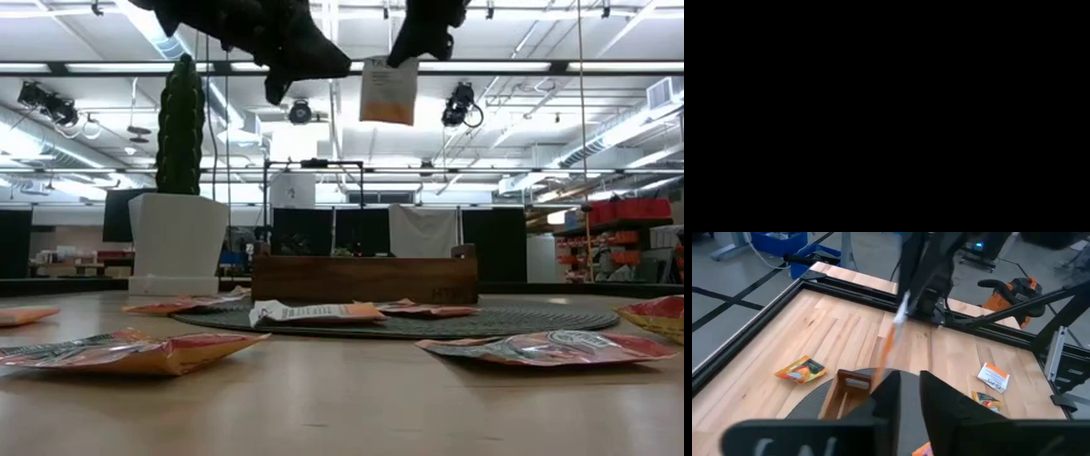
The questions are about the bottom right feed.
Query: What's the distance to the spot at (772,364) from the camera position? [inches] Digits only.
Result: 15.3
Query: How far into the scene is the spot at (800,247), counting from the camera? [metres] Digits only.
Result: 2.377
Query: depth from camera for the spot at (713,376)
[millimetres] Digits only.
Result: 344
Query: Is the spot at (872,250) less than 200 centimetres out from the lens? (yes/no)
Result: no
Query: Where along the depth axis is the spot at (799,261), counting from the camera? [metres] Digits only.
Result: 1.937
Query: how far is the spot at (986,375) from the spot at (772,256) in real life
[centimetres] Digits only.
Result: 265.2
